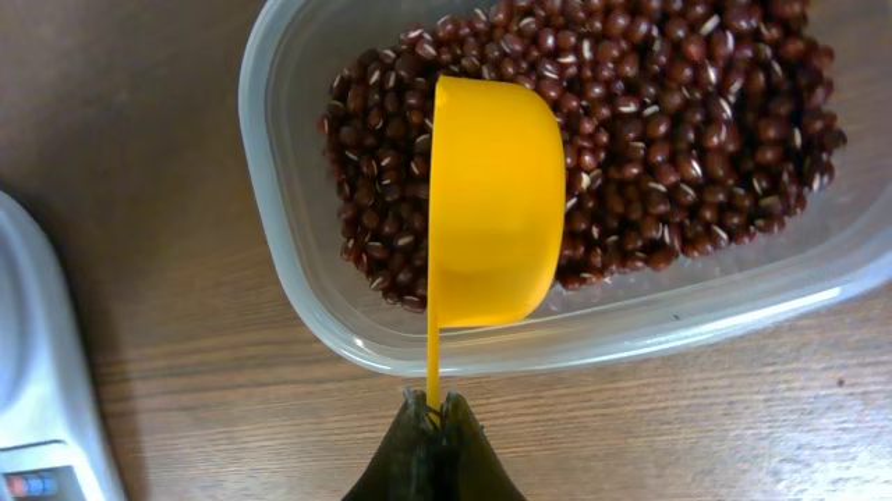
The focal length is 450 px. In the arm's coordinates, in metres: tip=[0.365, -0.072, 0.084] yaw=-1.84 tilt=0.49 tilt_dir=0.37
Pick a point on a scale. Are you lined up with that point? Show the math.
Scale: at (57, 465)
Where the gripper would land: (469, 379)
Offset right in the image: about -0.245 m
Offset up in the image: about -0.093 m
Image right, in the arm's axes = (cos(yaw), sin(yaw)) = (cos(-1.84), sin(-1.84)) = (-0.266, -0.964)
Image up, in the arm's axes = (-sin(yaw), cos(yaw)) = (0.964, -0.266)
Move = offset right * image right + offset up * image up = -0.245 * (-0.266, -0.964) + (-0.093) * (0.964, -0.266) = (-0.024, 0.261) m
New position = tip + move = (0.365, -0.072) + (-0.024, 0.261) = (0.341, 0.189) m
Length of the move = sqrt((-0.024)^2 + 0.261^2) = 0.262 m
Lined up (within 0.02 m)? 0.262 >= 0.02, so no
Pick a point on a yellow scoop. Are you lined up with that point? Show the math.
Yellow scoop: at (496, 157)
Where the gripper would land: (469, 379)
Offset right in the image: about 0.009 m
Offset up in the image: about 0.055 m
Image right, in the arm's axes = (cos(yaw), sin(yaw)) = (cos(-1.84), sin(-1.84)) = (-0.266, -0.964)
Image up, in the arm's axes = (-sin(yaw), cos(yaw)) = (0.964, -0.266)
Move = offset right * image right + offset up * image up = 0.009 * (-0.266, -0.964) + 0.055 * (0.964, -0.266) = (0.051, -0.023) m
New position = tip + move = (0.365, -0.072) + (0.051, -0.023) = (0.416, -0.095) m
Length of the move = sqrt(0.051^2 + (-0.023)^2) = 0.056 m
Lined up (within 0.02 m)? 0.056 >= 0.02, so no
